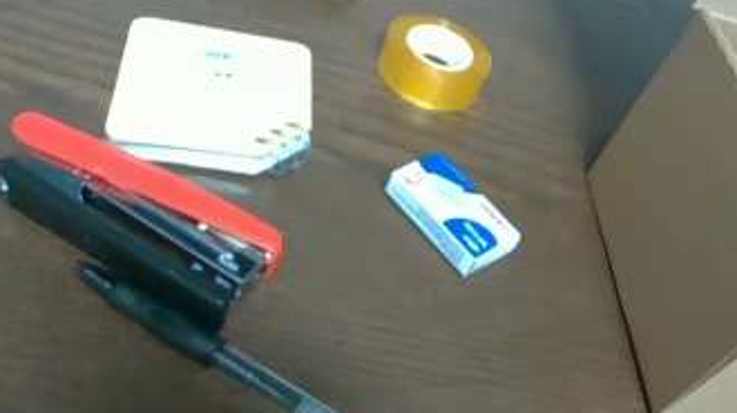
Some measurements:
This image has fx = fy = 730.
> How broad is the tape roll at (x=436, y=61)?
Measured across, the tape roll at (x=436, y=61) comes to 52 millimetres.
> i need the depth for the tape roll at (x=436, y=61)
The distance between the camera and the tape roll at (x=436, y=61) comes out to 360 millimetres.
